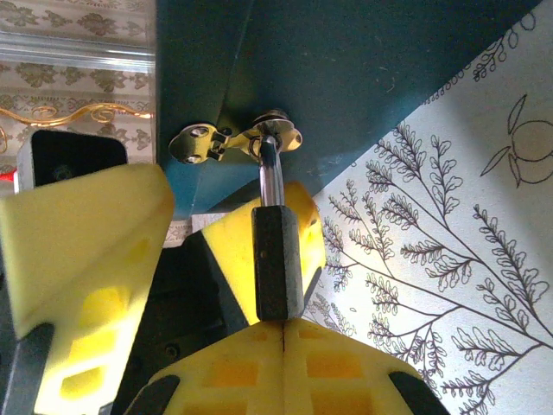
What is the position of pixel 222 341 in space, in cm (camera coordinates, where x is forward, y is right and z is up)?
(7.6, -1.3, -3.0)

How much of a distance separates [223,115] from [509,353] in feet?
0.294

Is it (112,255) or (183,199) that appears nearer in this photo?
(112,255)

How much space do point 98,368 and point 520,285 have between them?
0.097 meters

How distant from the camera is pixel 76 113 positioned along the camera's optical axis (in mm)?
536

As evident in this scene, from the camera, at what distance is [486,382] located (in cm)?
8.5

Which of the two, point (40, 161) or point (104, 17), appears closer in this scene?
point (40, 161)

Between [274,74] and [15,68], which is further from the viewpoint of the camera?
[15,68]

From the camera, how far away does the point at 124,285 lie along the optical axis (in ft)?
0.235

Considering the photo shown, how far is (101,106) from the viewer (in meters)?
0.559

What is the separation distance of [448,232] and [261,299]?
55 millimetres

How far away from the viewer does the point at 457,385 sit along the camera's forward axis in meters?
0.093

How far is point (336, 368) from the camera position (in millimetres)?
70

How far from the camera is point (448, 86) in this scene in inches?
3.56

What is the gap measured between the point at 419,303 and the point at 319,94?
0.070 metres

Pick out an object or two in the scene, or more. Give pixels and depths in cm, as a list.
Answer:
- blue tin (363, 70): 8.0 cm
- padlock (276, 264): 8.5 cm
- hasp (234, 143): 9.9 cm

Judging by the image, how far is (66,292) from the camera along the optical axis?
59 millimetres

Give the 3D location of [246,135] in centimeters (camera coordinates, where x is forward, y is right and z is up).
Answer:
(9.4, -0.9, 2.0)
